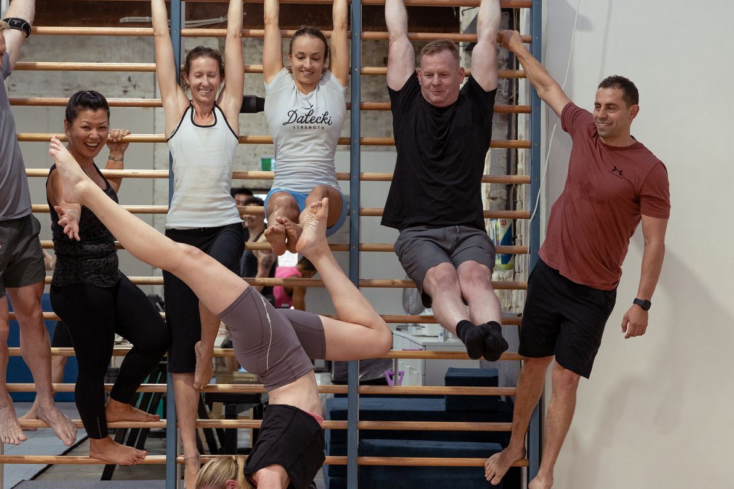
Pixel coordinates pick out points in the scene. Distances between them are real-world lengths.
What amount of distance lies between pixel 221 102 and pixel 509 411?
2006mm

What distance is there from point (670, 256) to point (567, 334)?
76 centimetres

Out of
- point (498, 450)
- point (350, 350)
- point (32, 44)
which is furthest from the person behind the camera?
point (32, 44)

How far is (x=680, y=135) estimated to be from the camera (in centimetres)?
494

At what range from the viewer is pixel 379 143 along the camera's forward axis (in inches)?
200

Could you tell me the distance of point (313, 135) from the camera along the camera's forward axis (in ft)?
15.4

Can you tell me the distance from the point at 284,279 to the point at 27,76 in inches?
377

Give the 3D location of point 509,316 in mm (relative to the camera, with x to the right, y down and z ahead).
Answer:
(653, 328, 4852)

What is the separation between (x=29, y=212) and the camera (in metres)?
4.64

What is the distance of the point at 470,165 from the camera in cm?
469

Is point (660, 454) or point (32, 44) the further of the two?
point (32, 44)

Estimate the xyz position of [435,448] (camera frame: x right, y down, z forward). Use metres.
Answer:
(0.32, 0.94, 4.94)

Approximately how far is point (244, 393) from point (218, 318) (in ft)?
3.54

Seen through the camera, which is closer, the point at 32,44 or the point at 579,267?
the point at 579,267

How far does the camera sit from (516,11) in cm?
540

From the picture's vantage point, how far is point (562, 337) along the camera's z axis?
4.58 metres

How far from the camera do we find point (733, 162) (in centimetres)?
495

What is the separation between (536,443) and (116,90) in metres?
9.82

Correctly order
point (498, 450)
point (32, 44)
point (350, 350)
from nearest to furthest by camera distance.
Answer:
point (350, 350), point (498, 450), point (32, 44)

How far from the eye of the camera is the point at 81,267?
4.61m

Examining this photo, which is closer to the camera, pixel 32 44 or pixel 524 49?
pixel 524 49

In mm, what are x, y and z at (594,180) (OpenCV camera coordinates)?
(965, -270, 4469)

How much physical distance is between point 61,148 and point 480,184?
1951 mm
